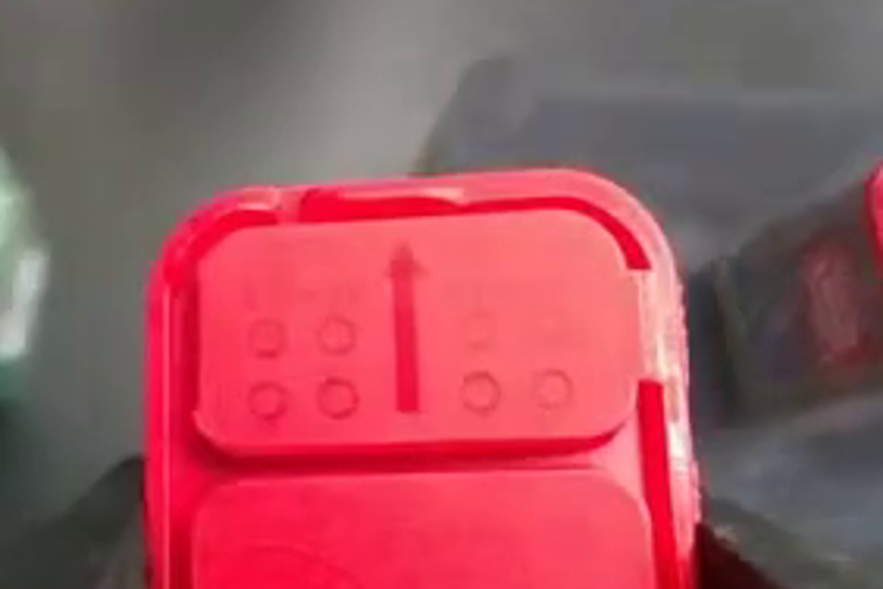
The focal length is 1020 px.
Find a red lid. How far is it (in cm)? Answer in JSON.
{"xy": [230, 546], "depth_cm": 8.6}
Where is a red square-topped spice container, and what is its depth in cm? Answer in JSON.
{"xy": [430, 546], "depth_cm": 8.5}
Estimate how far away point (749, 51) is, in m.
0.404
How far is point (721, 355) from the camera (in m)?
0.363
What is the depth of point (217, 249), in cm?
9.2
